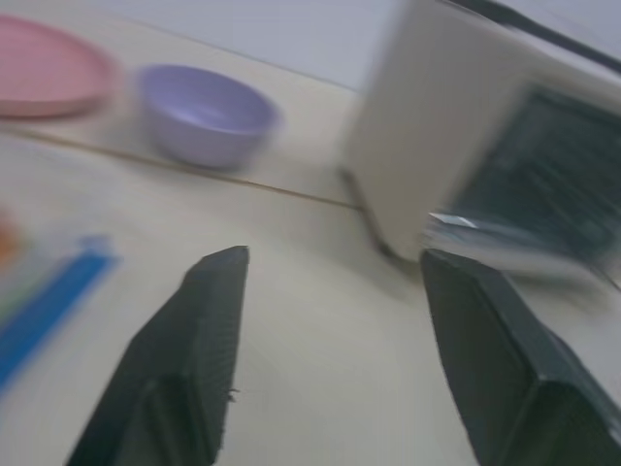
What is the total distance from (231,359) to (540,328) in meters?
0.060

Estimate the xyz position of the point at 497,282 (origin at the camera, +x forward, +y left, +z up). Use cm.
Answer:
(7.5, -3.7, -1.0)

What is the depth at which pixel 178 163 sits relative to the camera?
0.311 metres

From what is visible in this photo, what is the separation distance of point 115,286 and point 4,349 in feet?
0.172

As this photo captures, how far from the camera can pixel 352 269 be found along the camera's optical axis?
10.93 inches

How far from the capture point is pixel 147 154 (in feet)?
1.007

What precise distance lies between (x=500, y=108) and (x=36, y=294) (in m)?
0.275

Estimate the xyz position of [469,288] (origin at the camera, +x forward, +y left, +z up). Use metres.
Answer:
(0.075, -0.031, -0.011)

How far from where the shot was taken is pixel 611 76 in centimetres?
24.4

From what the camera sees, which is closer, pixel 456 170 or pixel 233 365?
pixel 233 365

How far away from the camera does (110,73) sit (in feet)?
1.242

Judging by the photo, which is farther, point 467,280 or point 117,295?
point 117,295

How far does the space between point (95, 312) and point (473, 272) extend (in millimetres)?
180

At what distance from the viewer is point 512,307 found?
0.224 ft

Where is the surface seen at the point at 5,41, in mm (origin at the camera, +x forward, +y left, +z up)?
(348, 281, 178)

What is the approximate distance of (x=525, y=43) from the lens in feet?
0.730

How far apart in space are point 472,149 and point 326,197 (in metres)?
0.132

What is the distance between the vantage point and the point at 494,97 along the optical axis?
0.756 feet

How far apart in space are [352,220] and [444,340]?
23.9 cm

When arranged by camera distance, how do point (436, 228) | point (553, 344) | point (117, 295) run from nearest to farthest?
point (553, 344) → point (117, 295) → point (436, 228)

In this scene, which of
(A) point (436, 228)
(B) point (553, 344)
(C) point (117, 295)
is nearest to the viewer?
(B) point (553, 344)

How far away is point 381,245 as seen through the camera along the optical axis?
12.11 inches

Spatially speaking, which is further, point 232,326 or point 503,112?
point 503,112
